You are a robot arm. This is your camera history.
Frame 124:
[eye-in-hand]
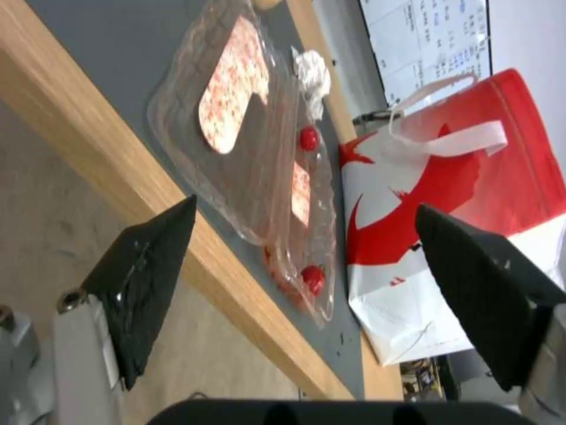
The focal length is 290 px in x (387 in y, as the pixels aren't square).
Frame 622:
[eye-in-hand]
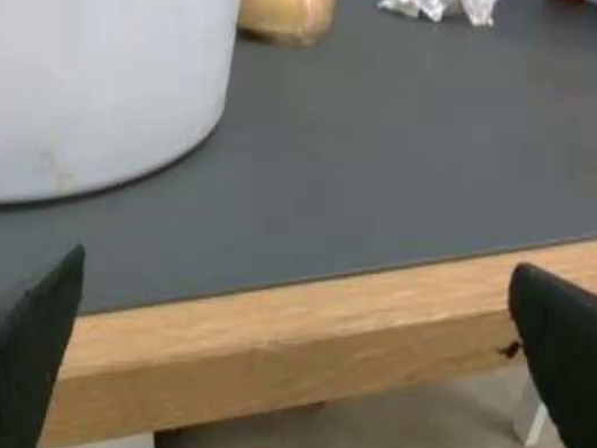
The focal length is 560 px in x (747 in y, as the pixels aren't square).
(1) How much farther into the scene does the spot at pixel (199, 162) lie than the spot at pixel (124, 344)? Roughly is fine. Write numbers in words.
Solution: Ninety-four millimetres
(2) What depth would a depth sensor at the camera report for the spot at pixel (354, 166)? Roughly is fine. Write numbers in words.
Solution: Two hundred seventy-four millimetres
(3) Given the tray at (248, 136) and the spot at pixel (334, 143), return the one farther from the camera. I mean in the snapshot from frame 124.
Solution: The spot at pixel (334, 143)
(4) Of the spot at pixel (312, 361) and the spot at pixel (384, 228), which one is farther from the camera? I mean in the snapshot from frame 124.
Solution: The spot at pixel (384, 228)
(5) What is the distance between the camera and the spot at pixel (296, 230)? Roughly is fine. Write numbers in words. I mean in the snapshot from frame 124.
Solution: Two hundred ninety-seven millimetres
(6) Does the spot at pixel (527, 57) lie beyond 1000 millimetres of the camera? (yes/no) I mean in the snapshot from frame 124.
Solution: Yes
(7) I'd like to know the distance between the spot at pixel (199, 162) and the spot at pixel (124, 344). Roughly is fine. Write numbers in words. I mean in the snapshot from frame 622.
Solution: One hundred seven millimetres
